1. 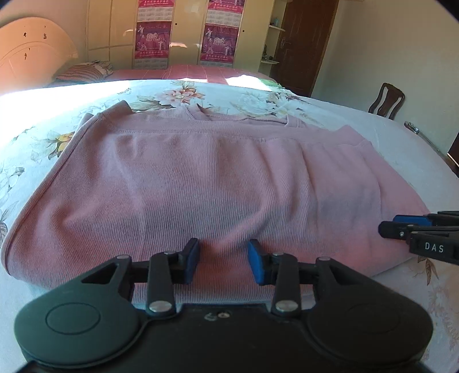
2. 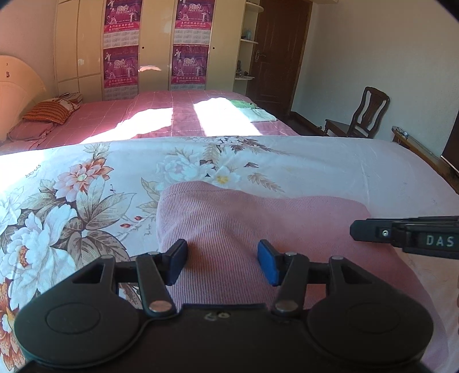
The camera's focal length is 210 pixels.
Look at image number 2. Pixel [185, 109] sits 1.28 m from the camera.
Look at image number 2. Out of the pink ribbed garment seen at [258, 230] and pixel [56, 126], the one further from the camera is pixel [56, 126].
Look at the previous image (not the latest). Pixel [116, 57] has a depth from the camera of 1.85 m.
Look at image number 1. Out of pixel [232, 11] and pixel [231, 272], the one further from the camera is pixel [232, 11].
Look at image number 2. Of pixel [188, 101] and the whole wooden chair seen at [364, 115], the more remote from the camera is the whole wooden chair seen at [364, 115].
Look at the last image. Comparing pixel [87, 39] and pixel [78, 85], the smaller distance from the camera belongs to pixel [87, 39].
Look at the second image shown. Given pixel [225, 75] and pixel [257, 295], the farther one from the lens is pixel [225, 75].
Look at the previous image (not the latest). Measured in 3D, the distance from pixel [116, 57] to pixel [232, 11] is 1.42 m.
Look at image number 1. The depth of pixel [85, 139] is 0.21 m.
